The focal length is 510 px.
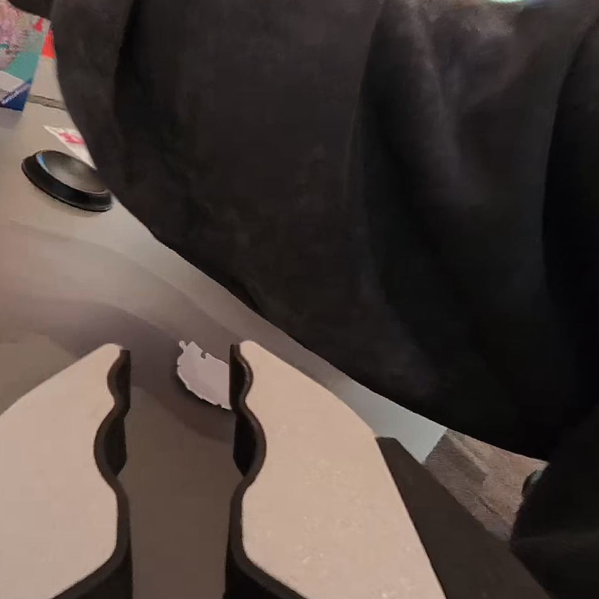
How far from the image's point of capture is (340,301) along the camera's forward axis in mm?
306

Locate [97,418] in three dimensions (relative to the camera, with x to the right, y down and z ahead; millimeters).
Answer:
(-39, 23, 89)

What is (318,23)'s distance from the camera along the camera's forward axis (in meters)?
0.271

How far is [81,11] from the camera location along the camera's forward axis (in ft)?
0.848

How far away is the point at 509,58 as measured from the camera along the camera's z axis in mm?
289

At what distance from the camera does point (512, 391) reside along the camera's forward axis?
323 millimetres

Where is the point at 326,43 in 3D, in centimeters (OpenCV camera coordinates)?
(0.7, -11.4, 27.0)

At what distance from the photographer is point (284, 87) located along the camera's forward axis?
0.886 ft

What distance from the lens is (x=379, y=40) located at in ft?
0.914

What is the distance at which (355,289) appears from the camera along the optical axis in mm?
300

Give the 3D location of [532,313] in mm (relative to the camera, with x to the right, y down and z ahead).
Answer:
(113, 13, 298)

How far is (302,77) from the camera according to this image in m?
0.270
